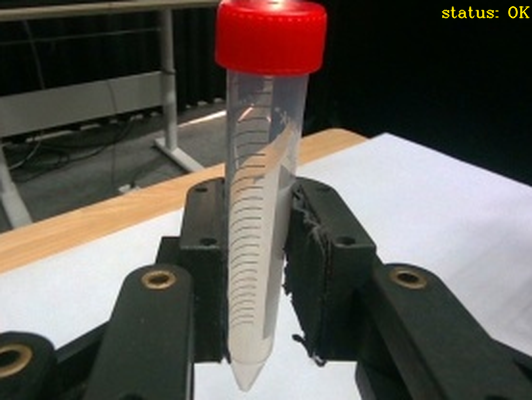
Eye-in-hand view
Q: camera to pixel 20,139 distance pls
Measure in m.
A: about 1.923 meters
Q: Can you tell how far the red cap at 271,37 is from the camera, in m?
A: about 0.067 meters
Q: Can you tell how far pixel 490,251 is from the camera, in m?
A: about 0.452 meters
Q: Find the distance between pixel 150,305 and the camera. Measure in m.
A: about 0.062 meters
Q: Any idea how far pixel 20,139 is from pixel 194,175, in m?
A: about 1.759 meters
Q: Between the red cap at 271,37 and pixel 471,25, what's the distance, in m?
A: about 1.110 meters
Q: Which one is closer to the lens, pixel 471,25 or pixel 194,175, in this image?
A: pixel 194,175
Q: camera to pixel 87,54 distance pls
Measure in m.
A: about 1.866 meters
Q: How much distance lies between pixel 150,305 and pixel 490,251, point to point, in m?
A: about 0.462 meters
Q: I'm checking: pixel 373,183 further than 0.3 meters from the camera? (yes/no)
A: yes
